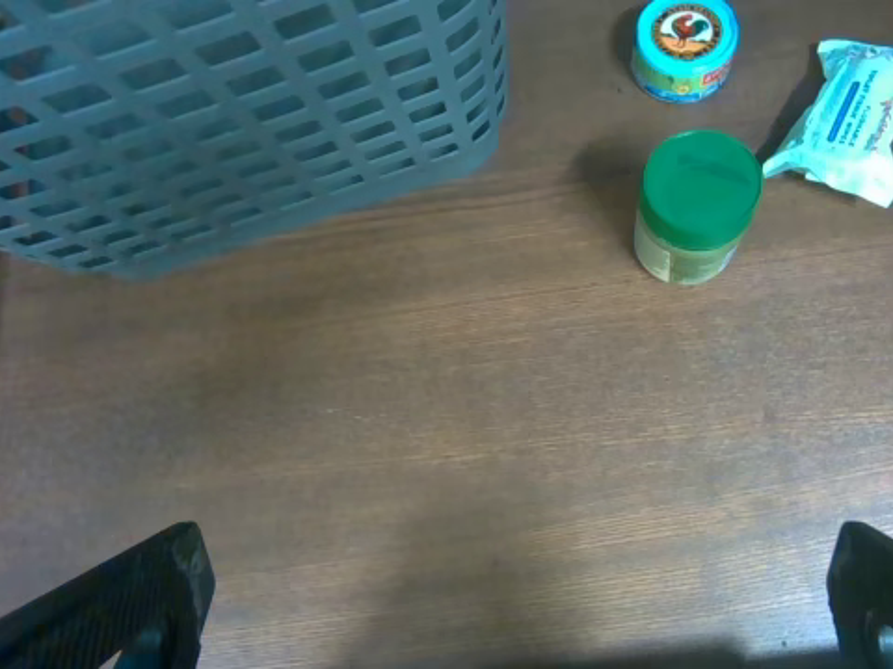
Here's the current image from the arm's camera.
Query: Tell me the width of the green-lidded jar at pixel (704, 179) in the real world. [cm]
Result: approx. 6.2 cm
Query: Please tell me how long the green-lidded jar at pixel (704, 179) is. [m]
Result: approx. 0.095 m
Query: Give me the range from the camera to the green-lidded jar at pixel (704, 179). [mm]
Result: approx. 339 mm
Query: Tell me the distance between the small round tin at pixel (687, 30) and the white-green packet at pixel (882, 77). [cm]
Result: approx. 13.4 cm
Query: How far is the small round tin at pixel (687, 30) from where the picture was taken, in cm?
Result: approx. 42.9 cm
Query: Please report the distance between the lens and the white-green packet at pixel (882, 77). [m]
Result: approx. 0.400 m
